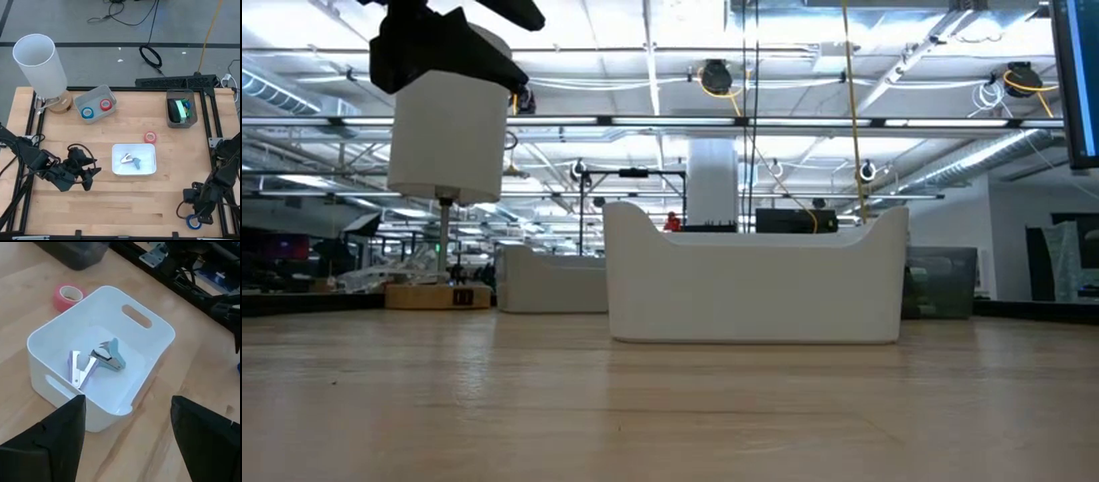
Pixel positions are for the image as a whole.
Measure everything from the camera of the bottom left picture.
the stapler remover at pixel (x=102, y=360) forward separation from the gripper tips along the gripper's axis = 22 centimetres
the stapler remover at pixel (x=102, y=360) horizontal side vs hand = left
